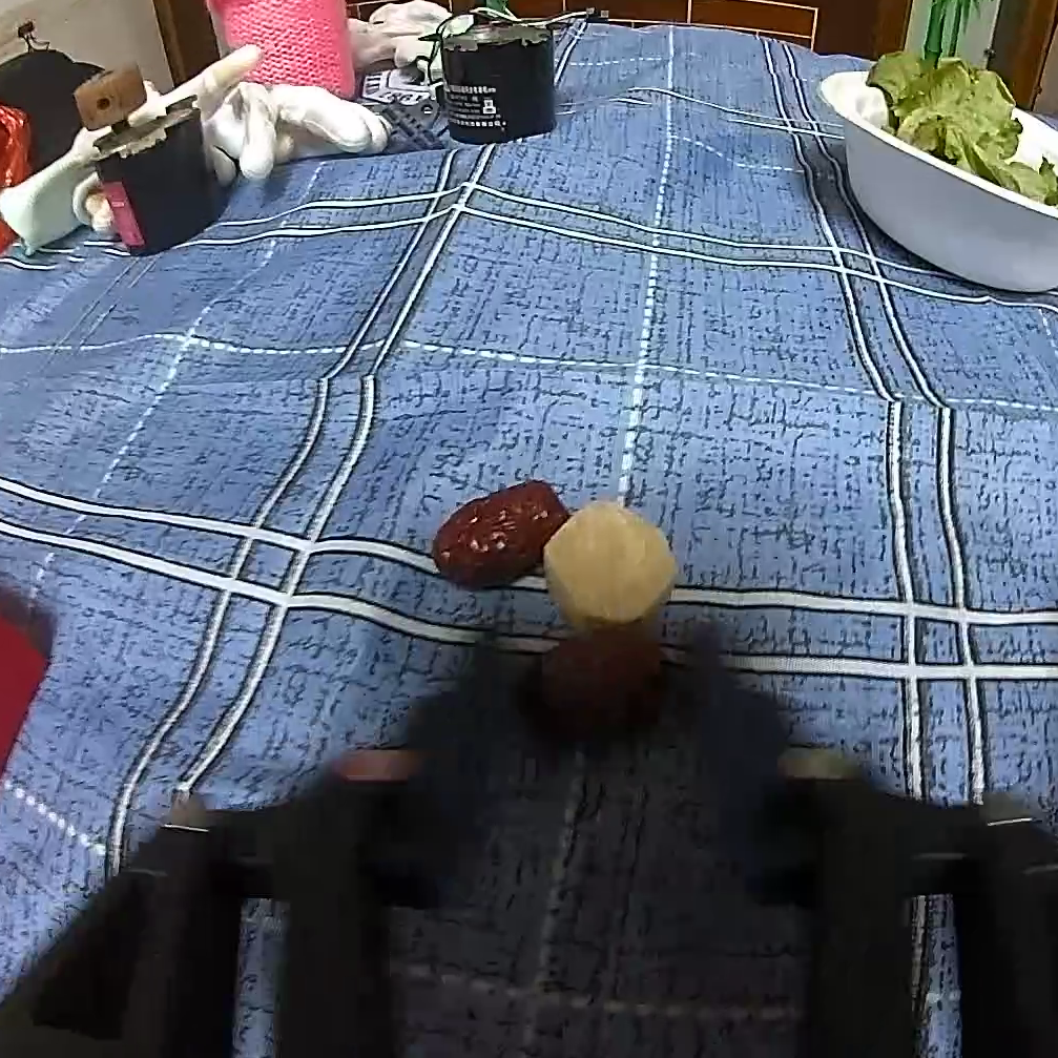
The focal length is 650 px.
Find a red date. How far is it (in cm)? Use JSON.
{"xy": [500, 533], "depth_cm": 13.2}
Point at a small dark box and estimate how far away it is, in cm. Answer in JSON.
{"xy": [160, 178], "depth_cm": 21.9}
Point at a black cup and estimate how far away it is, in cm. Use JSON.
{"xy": [498, 78], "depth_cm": 26.9}
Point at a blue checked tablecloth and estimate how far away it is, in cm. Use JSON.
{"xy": [731, 371], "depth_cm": 17.9}
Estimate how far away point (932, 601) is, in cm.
13.4
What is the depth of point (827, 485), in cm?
15.4
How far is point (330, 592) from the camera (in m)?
0.13
